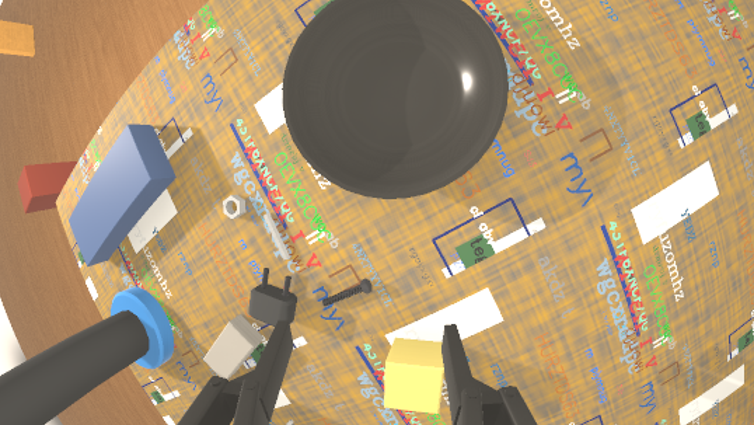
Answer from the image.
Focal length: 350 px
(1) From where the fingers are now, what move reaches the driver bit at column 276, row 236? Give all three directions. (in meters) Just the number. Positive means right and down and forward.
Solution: -0.073, -0.002, 0.102
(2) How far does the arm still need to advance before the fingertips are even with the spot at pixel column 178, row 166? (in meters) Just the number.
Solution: 0.141
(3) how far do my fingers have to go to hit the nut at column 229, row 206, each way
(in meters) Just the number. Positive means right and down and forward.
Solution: -0.115, -0.021, 0.116
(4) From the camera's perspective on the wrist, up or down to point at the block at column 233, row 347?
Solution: down
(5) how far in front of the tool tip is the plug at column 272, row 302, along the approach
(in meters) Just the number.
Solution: 0.073
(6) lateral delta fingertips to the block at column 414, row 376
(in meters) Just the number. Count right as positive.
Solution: 0.028
